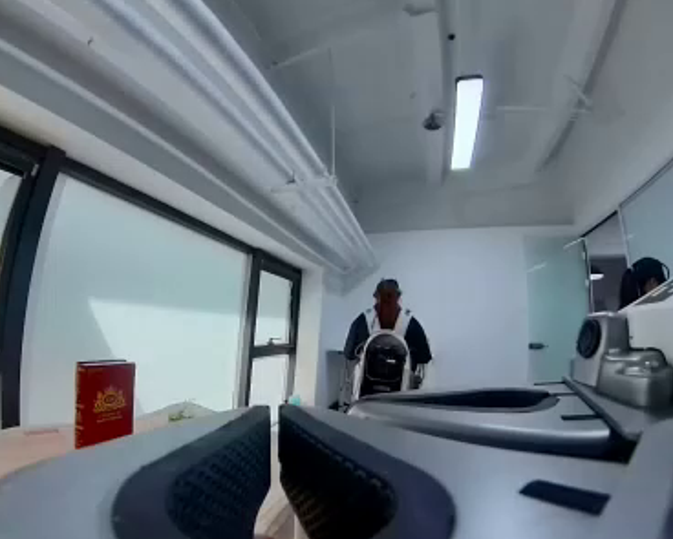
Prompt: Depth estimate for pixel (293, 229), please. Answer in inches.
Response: 91.4 in from the camera.

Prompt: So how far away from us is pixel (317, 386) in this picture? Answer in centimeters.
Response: Estimated at 281.2 cm.

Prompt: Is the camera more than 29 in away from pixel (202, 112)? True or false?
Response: true

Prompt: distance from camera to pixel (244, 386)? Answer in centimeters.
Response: I'd estimate 201.6 cm.

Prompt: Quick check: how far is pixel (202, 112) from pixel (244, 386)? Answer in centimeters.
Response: About 193.9 cm.

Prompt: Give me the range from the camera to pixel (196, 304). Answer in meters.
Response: 1.661 m.

